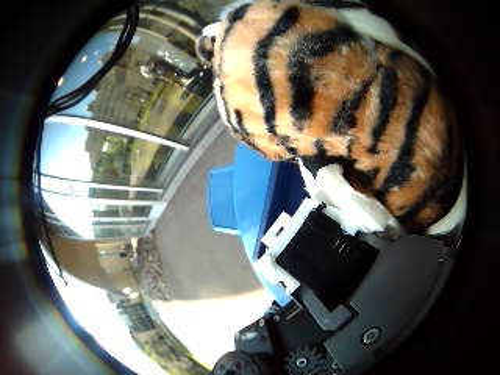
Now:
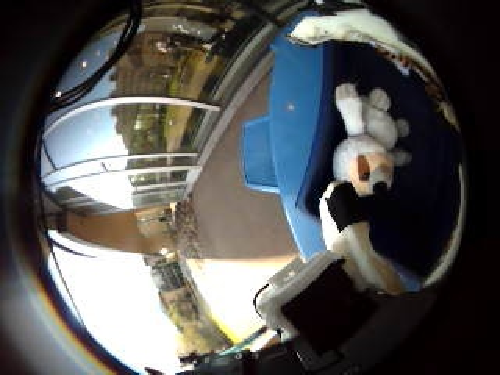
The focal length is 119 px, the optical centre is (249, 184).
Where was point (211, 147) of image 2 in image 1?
[177, 184]
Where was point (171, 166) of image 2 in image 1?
[133, 200]
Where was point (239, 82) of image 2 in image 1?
[208, 124]
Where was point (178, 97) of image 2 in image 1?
[148, 132]
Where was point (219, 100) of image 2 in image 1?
[188, 139]
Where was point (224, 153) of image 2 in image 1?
[189, 191]
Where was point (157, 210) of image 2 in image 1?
[117, 244]
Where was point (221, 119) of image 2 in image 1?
[189, 157]
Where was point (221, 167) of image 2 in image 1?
[185, 205]
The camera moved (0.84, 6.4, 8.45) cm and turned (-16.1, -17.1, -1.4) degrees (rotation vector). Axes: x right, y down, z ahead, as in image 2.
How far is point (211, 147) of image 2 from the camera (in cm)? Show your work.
Same point in image 1: (177, 184)
Lens distortion: too large to triangulate
Depth by eye: about 205.0 cm
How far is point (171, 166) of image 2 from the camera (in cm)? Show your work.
Same point in image 1: (133, 200)
Lens distortion: too large to triangulate
Depth by eye: about 216.1 cm
